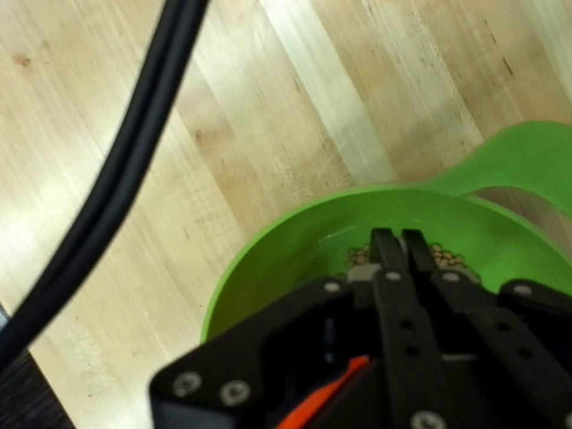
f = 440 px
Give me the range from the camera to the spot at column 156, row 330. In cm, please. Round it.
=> Roughly 31 centimetres.
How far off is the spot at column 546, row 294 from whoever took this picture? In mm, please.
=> Roughly 113 millimetres.
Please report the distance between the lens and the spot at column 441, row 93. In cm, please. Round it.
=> Roughly 25 centimetres.
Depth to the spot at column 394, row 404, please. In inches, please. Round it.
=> Roughly 3 inches.
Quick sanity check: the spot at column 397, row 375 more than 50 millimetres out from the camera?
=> Yes.
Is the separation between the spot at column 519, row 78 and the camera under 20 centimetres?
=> No.
